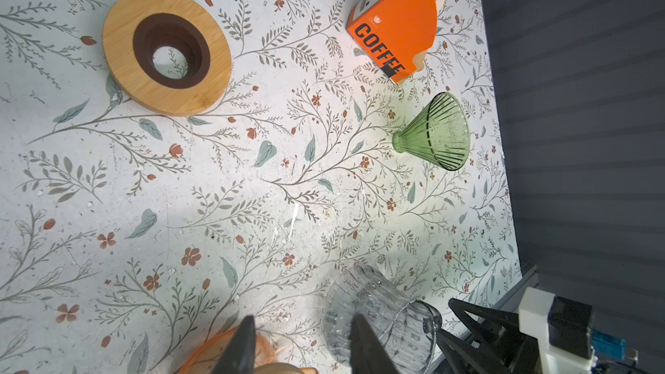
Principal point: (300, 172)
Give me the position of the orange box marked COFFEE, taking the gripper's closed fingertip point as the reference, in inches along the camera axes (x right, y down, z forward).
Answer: (4.4, -9.0, 9.5)
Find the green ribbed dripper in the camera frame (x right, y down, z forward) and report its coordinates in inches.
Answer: (7.9, -2.2, 15.3)
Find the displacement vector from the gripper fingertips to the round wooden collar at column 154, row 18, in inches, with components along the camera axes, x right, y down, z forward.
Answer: (-4.8, -6.8, 5.3)
